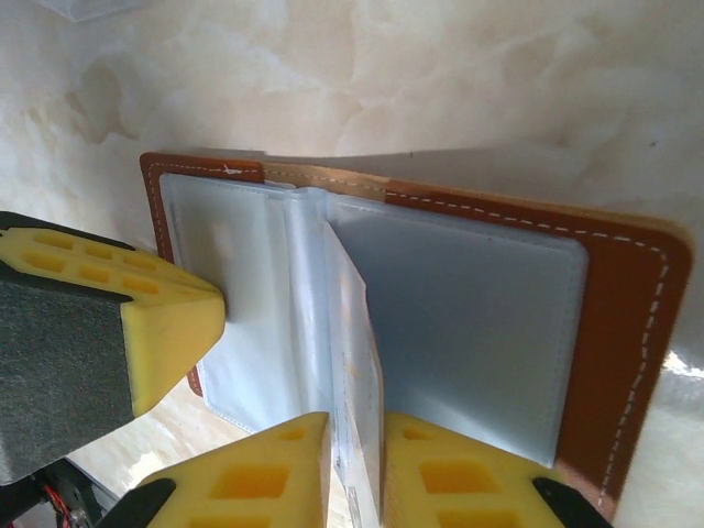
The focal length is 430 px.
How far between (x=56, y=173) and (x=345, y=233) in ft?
0.533

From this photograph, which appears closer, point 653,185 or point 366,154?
point 653,185

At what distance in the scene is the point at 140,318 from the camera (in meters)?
0.111

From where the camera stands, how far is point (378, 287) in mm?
114

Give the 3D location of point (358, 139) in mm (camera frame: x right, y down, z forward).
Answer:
(1, -32, 107)

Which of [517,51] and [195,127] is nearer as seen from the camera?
[517,51]

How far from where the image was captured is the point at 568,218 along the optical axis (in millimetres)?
86

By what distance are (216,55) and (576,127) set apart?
0.096 meters

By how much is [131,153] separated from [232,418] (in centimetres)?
10.8

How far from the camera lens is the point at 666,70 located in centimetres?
7.1

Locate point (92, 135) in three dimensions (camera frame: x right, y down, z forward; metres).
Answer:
(-0.103, -0.053, 0.170)

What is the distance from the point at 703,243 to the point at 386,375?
7.8cm

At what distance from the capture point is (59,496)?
39.9 cm

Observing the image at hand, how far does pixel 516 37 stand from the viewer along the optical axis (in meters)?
0.081

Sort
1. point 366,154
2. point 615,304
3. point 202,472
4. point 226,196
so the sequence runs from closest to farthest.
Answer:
point 202,472 → point 615,304 → point 366,154 → point 226,196

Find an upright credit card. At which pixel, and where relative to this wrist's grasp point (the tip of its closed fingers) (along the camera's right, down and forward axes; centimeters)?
(354, 352), offset (0.0, -1.5, 1.3)

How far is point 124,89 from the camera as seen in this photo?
0.488 feet

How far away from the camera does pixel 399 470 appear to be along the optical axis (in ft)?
0.217
